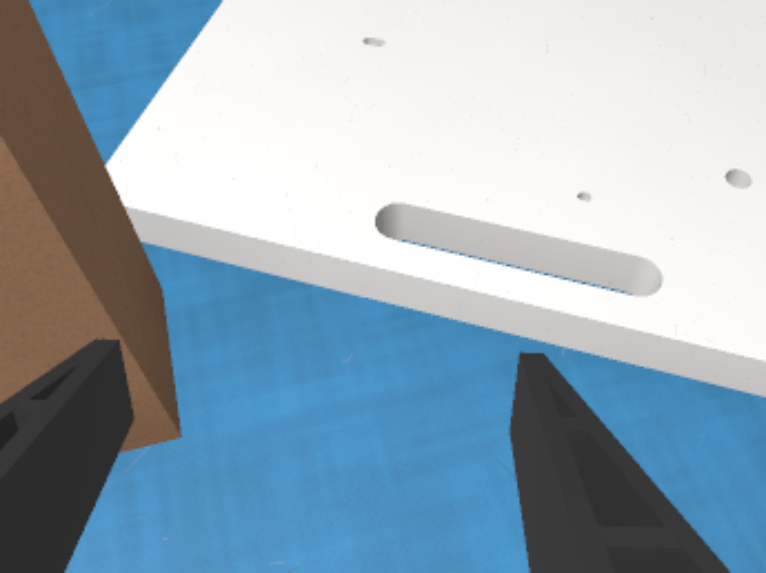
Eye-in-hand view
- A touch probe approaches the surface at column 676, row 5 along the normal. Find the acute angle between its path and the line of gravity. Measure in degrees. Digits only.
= 0
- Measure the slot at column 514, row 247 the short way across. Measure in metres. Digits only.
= 0.014
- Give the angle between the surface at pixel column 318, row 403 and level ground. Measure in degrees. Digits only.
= 0
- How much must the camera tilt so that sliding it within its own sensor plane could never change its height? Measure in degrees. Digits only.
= 36
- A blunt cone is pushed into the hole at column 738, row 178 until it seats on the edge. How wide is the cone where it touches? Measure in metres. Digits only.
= 0.008
